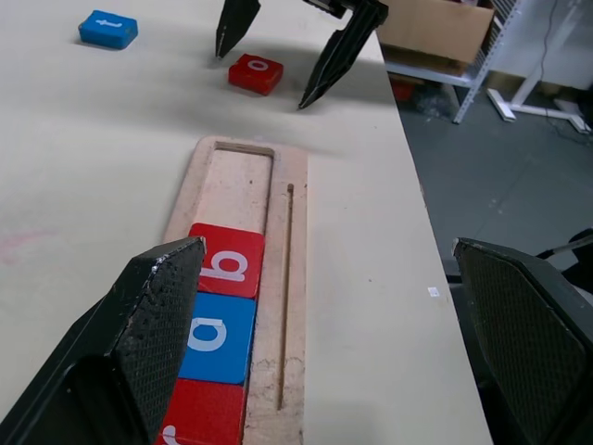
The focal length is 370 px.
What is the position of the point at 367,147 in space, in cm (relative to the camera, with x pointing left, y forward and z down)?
(-4.6, 23.2, -4.9)

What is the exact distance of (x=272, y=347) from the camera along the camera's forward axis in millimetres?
122

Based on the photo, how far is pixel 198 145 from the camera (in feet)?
0.648

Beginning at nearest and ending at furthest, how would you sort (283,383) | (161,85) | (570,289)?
(570,289)
(283,383)
(161,85)

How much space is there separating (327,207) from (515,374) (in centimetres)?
12.5

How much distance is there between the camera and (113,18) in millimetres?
272

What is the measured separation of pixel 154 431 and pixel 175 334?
0.064 feet

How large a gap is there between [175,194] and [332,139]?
106 millimetres

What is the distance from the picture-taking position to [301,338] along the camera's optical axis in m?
0.127

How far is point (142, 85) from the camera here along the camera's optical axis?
23.5 centimetres

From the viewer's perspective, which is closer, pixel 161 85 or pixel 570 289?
pixel 570 289

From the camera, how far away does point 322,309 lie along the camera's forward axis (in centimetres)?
14.8

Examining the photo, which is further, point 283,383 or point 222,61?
point 222,61

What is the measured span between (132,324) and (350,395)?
90 mm

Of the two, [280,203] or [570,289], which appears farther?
[280,203]

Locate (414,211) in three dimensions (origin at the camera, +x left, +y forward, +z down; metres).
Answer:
(-0.065, 0.199, -0.007)

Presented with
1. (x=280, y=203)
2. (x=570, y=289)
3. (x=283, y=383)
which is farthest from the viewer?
(x=280, y=203)

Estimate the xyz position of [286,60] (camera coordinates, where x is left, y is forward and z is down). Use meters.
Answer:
(0.007, 0.293, -0.132)

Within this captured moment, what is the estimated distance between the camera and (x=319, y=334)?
0.141 meters

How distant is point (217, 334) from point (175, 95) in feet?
0.569

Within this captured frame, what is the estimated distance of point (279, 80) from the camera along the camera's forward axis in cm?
26.6

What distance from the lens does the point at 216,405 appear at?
0.102 m

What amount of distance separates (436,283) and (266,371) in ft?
0.303
